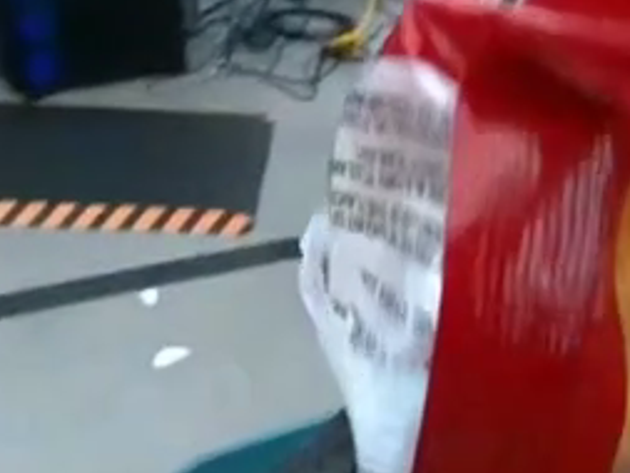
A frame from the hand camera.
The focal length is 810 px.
| depth of pixel 267,466 | 0.22 m. |
| the red-orange packet at 534,329 depth estimate | 0.07 m. |
| camera-to-pixel 118,65 distance | 2.23 m. |
| depth of pixel 16,212 | 1.82 m. |
| pixel 394,11 depth from viewpoint | 2.58 m. |
| Euclidean distance pixel 16,212 to the red-orange packet at 534,329 | 1.87 m. |
| pixel 118,65 to pixel 374,153 dist | 2.25 m. |
